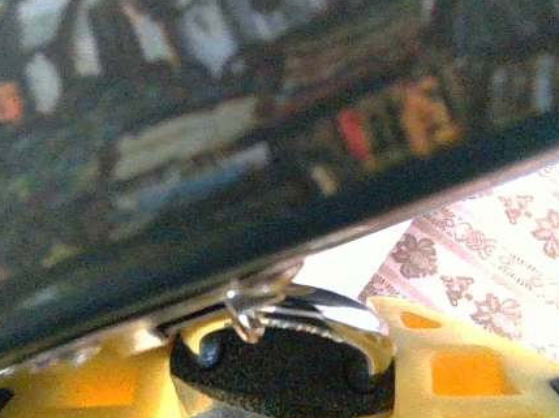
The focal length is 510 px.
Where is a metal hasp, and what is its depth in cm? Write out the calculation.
Location: (288, 374)
Edges: (172, 368), (392, 368)
Size in pixels = 392 - 172 = 220 px
Real size ≈ 3.1 cm
Depth = focal length · real size / size in pixels = 510 · 3.1 / 220 = 7.2 cm
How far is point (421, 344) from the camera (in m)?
0.07
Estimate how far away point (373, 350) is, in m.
0.07
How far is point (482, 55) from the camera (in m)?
0.05
